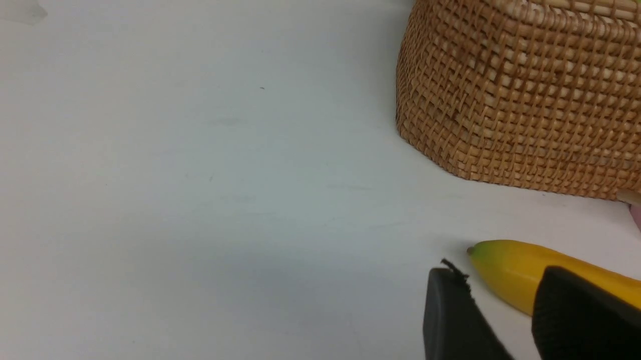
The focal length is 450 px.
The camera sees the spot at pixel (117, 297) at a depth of twenty-one centimetres.
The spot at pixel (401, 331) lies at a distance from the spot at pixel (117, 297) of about fourteen centimetres.
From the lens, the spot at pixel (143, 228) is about twenty-four centimetres away.
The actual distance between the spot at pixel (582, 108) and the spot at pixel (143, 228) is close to twenty-six centimetres.
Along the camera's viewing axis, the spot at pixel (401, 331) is twenty-two centimetres out.
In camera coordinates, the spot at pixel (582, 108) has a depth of twenty-six centimetres.
